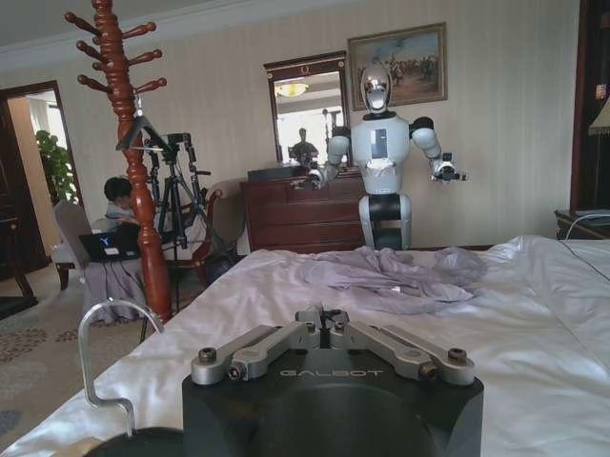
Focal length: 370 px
Give the depth of the spot at <499, 189> relative to the camera. [m] Round it.
Answer: Relative to the camera, the spot at <499, 189> sits at a depth of 3.2 m.
Relative to the spot at <459, 298>, how far back does the spot at <49, 147> sit? [m] Round it.
Answer: From the viewpoint, the spot at <49, 147> is farther than the spot at <459, 298> by approximately 3.8 m.
How far does the camera sit from the spot at <209, 20>? [m] Round it.
Answer: From the viewpoint of this photo, the spot at <209, 20> is 3.5 m away.
How far apart, point to point, are the spot at <287, 22> and the spot at <49, 147>? [m] Round it.
Answer: Measured in 3D, the distance from the spot at <287, 22> to the spot at <49, 147> is 3.5 m.
How far back from the lens is the spot at <287, 22>? [m] Round it.
Answer: The distance between the camera and the spot at <287, 22> comes out to 3.3 m.
What's the straight distance from the spot at <209, 20> over to the spot at <544, 190>? [m] Round it.
Answer: A straight line from the spot at <209, 20> to the spot at <544, 190> would be 3.4 m long.
